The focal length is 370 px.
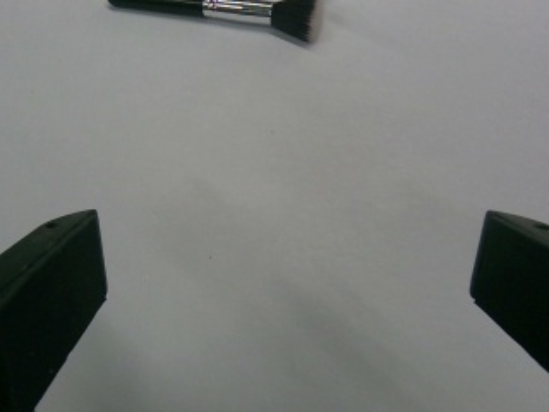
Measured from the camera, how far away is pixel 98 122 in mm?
210

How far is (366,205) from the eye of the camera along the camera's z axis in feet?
0.60

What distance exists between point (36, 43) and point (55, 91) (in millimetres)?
51

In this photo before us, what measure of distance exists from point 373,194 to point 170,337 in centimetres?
11.4

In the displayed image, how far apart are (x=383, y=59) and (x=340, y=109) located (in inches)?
1.81

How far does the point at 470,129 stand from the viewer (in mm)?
200

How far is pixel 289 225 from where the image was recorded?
17.8 cm

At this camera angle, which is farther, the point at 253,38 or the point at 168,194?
the point at 253,38

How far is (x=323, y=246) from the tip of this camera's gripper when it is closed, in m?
0.07

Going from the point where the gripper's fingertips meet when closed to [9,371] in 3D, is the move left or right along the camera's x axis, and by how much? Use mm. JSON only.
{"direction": "left", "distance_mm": 44}

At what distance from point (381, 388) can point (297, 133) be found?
0.13 metres

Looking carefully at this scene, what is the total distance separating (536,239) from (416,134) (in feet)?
0.43

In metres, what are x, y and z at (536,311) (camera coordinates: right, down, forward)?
(0.054, 0.022, 0.080)

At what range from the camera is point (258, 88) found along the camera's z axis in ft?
0.71

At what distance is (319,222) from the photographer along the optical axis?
179 millimetres

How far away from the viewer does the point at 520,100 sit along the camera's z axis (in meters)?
0.21

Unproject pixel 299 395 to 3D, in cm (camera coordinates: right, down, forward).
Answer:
(1.0, 7.5, 14.7)

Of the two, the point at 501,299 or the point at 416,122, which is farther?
the point at 416,122

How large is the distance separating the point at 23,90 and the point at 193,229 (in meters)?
0.15

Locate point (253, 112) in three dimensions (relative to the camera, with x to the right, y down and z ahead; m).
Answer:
(-0.012, -0.052, 0.209)

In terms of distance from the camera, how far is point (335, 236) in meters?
0.18

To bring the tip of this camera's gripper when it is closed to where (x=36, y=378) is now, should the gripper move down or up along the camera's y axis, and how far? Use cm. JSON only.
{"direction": "down", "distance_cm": 2.4}

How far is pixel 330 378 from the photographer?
0.490 ft

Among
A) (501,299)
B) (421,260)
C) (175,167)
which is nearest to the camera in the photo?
(501,299)

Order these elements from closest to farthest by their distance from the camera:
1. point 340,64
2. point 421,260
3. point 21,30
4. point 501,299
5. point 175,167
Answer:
point 501,299 < point 421,260 < point 175,167 < point 340,64 < point 21,30

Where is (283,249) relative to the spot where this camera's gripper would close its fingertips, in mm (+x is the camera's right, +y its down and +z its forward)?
(2, 14, 61)

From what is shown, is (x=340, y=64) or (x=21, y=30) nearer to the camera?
(x=340, y=64)
